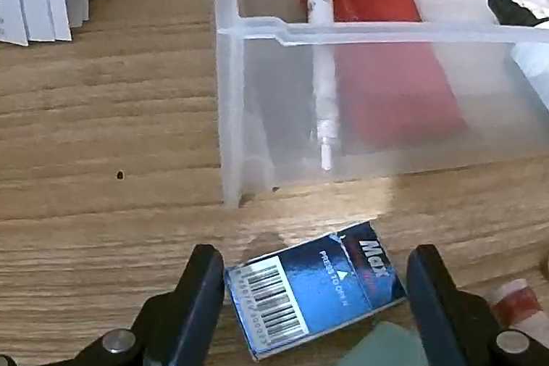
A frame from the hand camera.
[INFO] Distance (the red packet @ [395, 96], the blue packet @ [295, 295]) (mm): 65
[INFO] distance camera to the red packet @ [395, 96] (mm): 131
[INFO] length (the blue packet @ [295, 295]) (mm): 45
